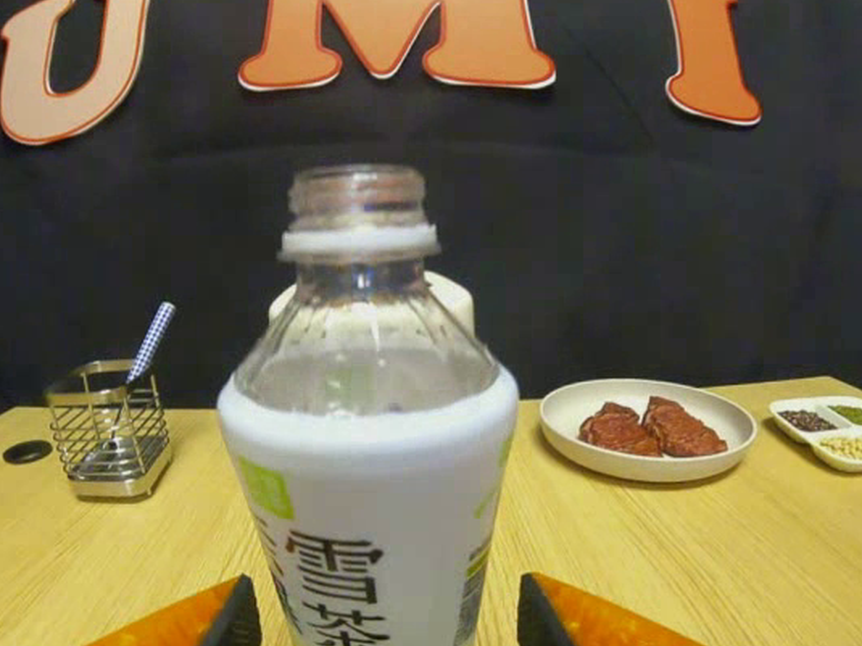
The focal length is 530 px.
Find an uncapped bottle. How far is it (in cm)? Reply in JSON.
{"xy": [371, 480], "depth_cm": 8.3}
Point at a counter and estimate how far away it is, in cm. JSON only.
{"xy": [798, 561], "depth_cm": 22.9}
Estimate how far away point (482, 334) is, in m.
0.561
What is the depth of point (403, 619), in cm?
9.9
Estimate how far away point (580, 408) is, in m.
0.470
